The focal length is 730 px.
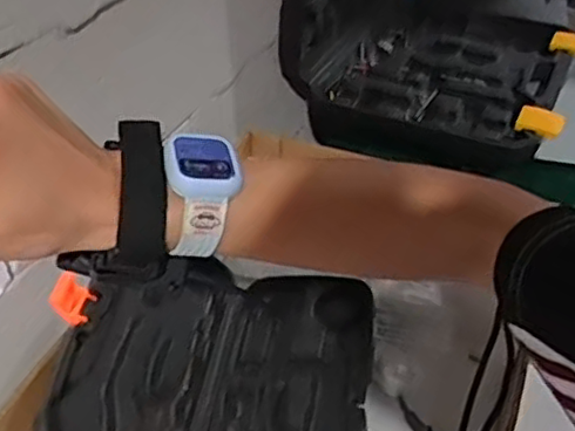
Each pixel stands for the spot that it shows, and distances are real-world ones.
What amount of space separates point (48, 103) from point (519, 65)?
103.6 centimetres

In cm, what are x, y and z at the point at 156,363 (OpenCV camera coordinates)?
(-12.4, 14.0, 69.7)

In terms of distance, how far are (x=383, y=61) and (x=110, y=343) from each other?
70.9 centimetres

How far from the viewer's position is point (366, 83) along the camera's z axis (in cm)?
108.6

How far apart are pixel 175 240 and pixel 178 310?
1.241ft

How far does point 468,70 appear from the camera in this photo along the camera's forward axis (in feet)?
3.775

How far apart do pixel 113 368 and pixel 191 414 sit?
90 mm

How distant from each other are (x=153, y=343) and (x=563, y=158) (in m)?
0.595

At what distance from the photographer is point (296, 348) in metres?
0.715

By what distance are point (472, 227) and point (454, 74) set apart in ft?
2.614

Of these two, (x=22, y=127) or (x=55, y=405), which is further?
(x=55, y=405)

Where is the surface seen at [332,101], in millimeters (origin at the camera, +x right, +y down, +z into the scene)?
(66, -167, 1051)

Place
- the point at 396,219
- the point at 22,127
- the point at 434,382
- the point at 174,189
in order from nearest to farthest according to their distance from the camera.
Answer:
1. the point at 22,127
2. the point at 174,189
3. the point at 396,219
4. the point at 434,382

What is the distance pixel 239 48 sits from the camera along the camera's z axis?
3.120ft

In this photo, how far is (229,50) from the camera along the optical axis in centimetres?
93.9

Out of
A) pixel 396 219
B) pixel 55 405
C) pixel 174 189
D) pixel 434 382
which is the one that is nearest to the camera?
pixel 174 189

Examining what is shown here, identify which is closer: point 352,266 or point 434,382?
point 352,266

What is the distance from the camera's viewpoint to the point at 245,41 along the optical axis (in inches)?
37.64

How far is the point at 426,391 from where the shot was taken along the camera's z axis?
2.506ft

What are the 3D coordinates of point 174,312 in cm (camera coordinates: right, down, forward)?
(-11.2, 9.5, 72.3)

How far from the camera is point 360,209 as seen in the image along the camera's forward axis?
0.383 m

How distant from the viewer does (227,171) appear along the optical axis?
360mm

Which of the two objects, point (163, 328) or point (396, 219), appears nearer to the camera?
point (396, 219)
